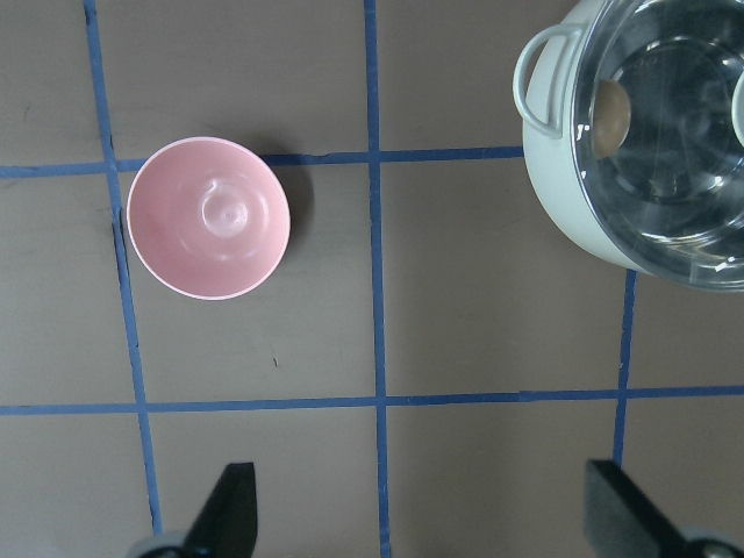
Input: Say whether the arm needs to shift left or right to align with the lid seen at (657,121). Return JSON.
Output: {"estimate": "right"}
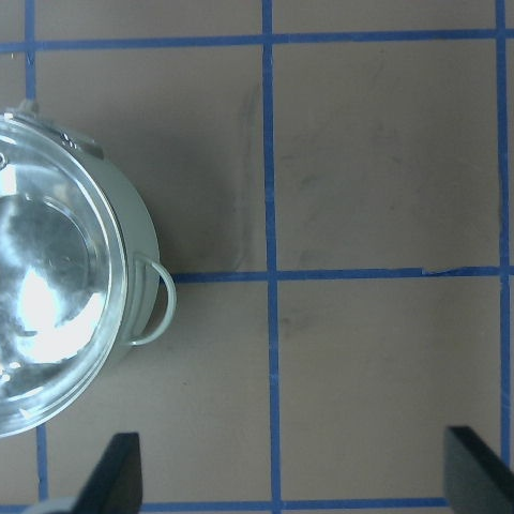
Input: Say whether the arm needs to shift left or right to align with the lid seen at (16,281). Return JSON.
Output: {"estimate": "left"}
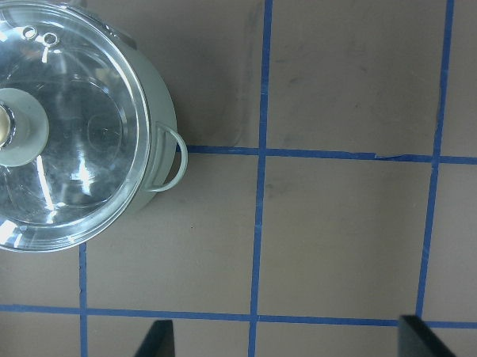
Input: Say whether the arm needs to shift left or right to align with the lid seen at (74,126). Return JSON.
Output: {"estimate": "left"}
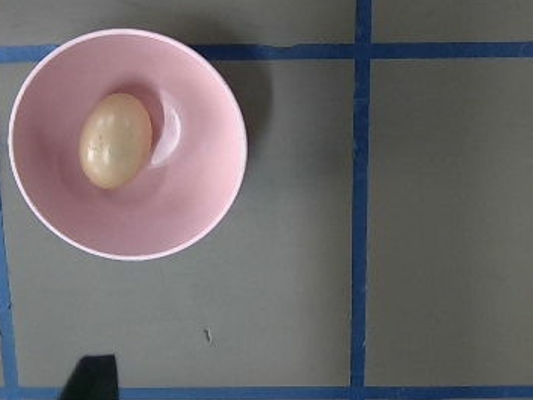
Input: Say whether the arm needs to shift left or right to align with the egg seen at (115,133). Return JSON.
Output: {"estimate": "left"}
